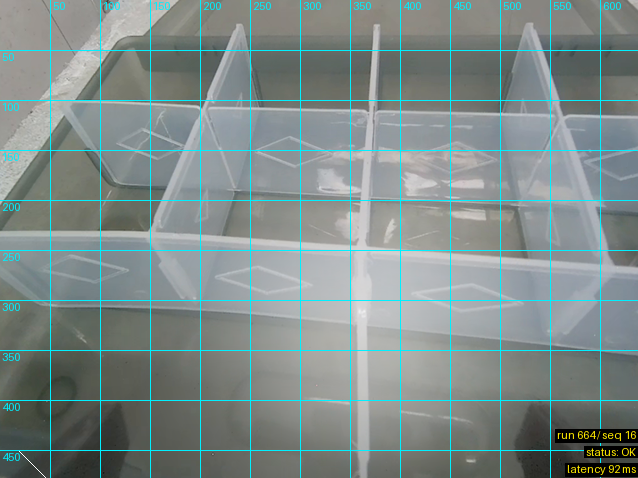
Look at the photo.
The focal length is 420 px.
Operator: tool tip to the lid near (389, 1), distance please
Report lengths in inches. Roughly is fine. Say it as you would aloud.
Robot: Thirteen inches.
